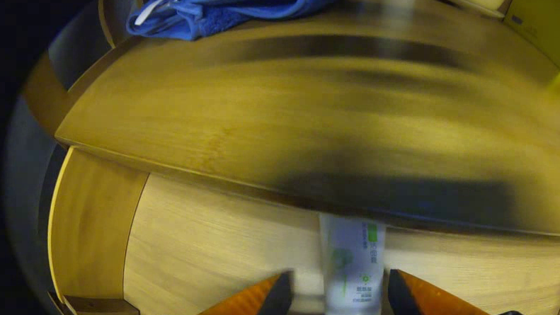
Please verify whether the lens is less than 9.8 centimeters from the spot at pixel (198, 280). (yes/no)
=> No.
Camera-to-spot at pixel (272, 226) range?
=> 16.1 centimeters.
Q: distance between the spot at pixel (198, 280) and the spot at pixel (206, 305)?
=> 2.5 centimeters.
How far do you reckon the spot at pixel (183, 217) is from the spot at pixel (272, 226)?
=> 8.1 centimeters.
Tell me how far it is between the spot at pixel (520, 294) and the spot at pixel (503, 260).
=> 5.3 centimeters.
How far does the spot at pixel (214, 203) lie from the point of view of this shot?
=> 17.9 centimeters.
